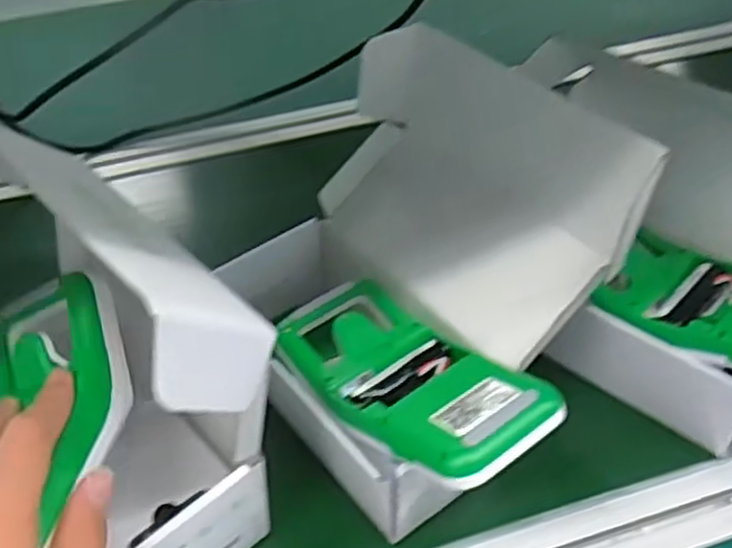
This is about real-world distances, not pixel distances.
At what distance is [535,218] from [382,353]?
0.12 m

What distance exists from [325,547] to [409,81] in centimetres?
31.6

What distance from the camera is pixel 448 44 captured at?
45.7 centimetres

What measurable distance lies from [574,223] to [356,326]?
0.441ft

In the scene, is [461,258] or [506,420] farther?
[461,258]

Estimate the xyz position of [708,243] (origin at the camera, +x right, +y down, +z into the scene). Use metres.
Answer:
(0.209, -0.018, 0.463)

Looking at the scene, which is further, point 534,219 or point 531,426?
point 534,219

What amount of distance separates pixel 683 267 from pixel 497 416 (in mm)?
203

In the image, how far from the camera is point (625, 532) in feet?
1.42

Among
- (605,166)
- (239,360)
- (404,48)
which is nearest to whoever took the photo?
(239,360)

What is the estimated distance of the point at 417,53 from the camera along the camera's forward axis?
0.48 meters

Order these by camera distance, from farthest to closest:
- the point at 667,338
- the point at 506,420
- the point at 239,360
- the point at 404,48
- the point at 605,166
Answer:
the point at 404,48 → the point at 667,338 → the point at 605,166 → the point at 506,420 → the point at 239,360

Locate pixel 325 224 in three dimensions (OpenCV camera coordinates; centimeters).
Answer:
(-2.8, -3.4, 51.6)

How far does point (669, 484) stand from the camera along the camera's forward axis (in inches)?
17.82

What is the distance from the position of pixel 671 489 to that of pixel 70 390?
34.3 centimetres

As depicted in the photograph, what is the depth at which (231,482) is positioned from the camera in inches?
14.70

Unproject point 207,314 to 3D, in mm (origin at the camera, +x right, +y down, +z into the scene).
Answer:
(-63, 16, 299)

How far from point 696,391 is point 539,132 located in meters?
0.17

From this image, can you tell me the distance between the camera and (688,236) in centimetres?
47.3

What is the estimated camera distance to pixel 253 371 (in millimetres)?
319

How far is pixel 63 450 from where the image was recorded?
0.32m

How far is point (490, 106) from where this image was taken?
0.44m

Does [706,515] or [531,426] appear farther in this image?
[706,515]
